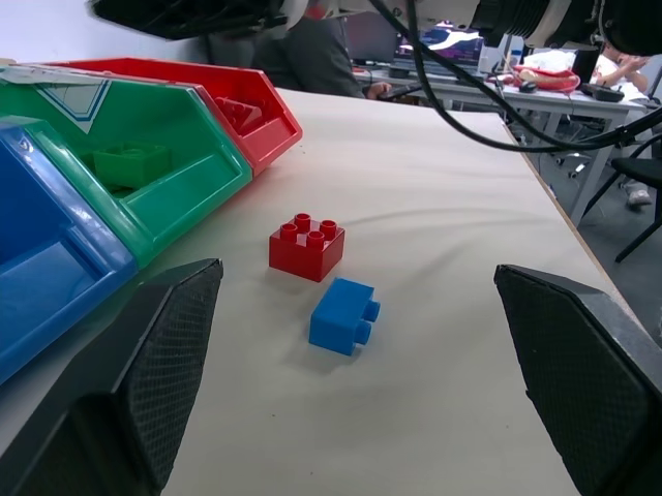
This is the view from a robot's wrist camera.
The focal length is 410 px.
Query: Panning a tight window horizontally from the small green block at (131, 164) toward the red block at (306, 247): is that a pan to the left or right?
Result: Right.
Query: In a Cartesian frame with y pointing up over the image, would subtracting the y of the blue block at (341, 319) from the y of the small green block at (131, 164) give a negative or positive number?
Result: Positive.
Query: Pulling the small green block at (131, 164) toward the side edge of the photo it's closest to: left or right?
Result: Left.
